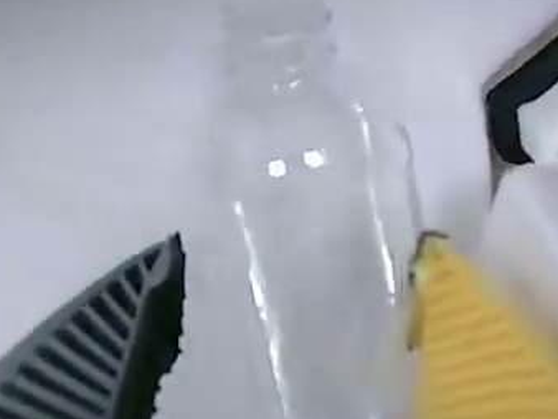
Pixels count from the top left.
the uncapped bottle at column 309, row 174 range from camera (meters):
0.178
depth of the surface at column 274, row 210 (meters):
0.182
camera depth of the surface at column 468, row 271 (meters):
0.120
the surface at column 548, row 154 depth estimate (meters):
0.166
